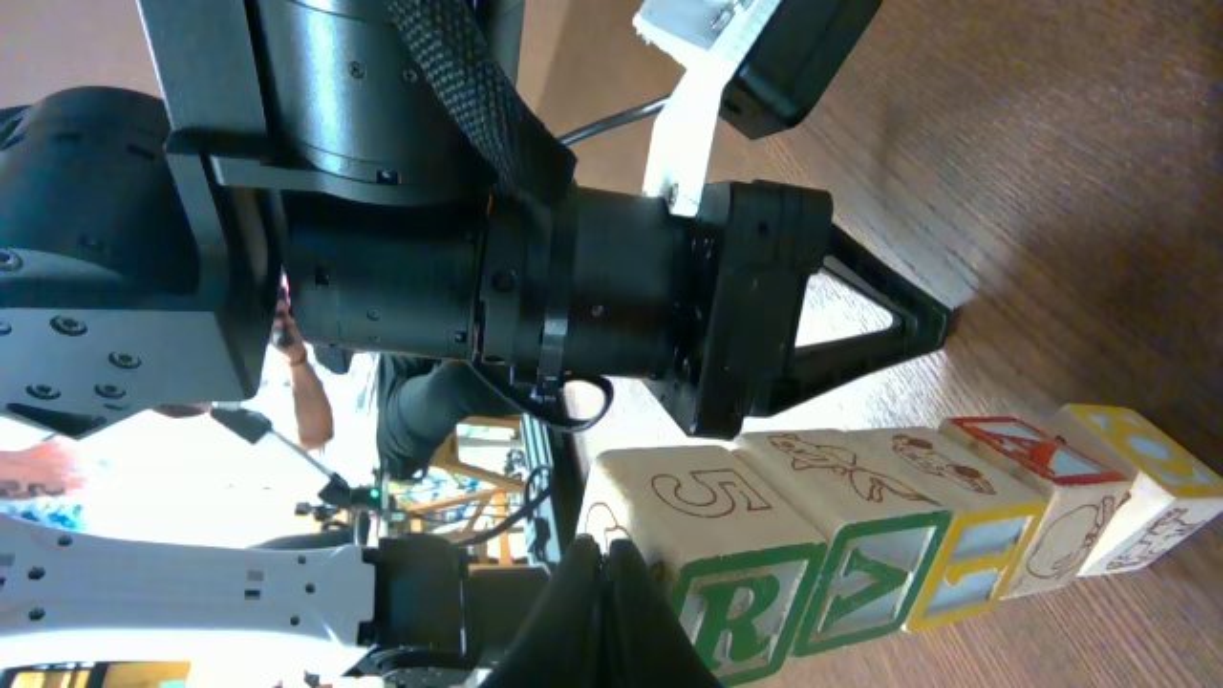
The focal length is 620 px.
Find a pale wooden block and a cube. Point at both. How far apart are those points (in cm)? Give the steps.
Pale wooden block: pixel (1174, 503), depth ~ 13.6 cm
Cube: pixel (830, 474), depth ~ 11.8 cm
Gap in the image plane ~ 8.4 cm
Depth gap = 13.6 - 11.8 = 1.8 cm
Distance = sqrt(gap in the image plane**2 + depth gap**2) = sqrt(8.4**2 + 1.8**2) = 8.6 cm
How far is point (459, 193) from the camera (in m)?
0.145
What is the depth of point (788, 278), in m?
0.158
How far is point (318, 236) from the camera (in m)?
0.158
